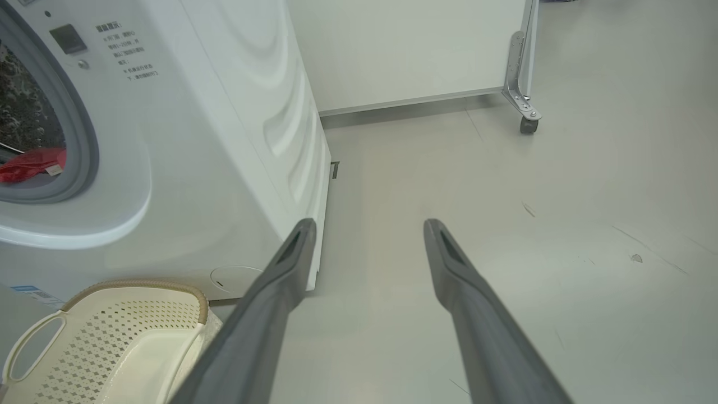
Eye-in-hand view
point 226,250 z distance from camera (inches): 15.6
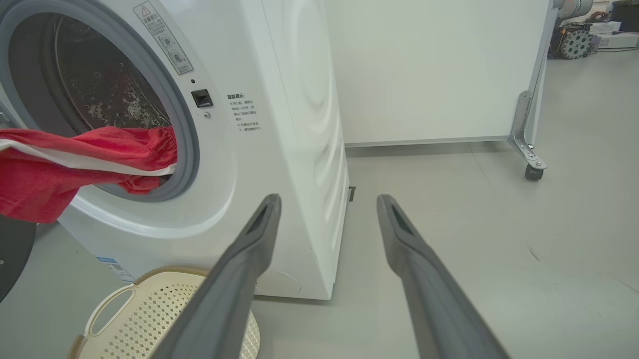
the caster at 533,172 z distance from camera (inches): 27.1
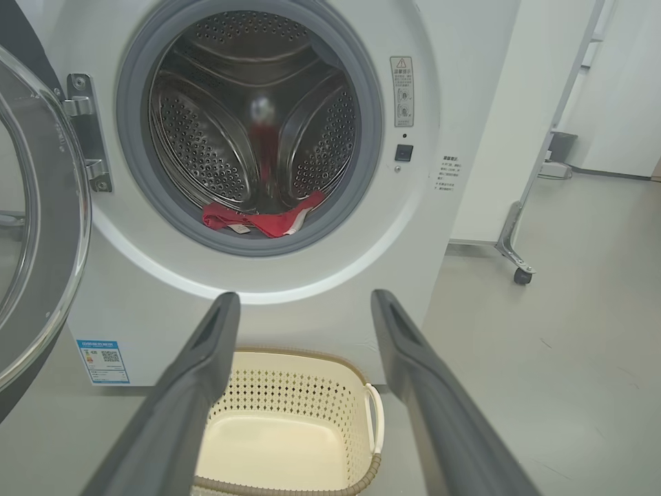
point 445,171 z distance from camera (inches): 17.3
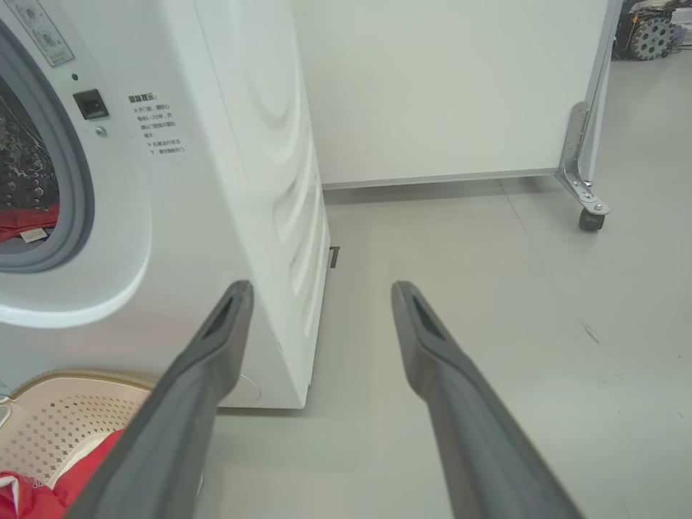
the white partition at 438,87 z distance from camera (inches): 31.1
